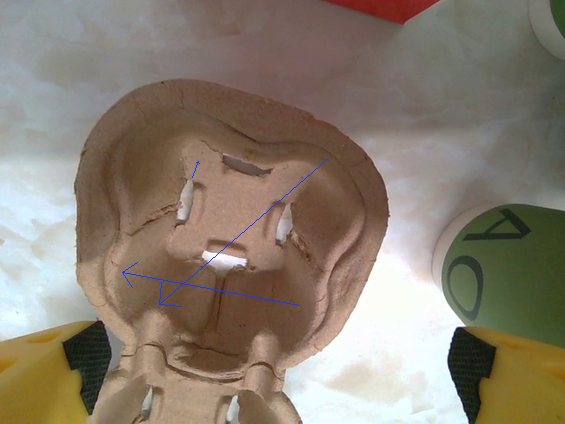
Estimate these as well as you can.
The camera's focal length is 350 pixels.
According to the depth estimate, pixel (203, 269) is 0.169 m from the camera.
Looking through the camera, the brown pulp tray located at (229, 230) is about 0.166 m away.
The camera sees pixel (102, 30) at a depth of 0.141 m.
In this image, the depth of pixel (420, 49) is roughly 0.155 m.
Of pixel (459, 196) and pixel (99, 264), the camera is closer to pixel (99, 264).
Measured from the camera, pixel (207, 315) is 0.156 m away.
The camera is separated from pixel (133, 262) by 0.134 m.
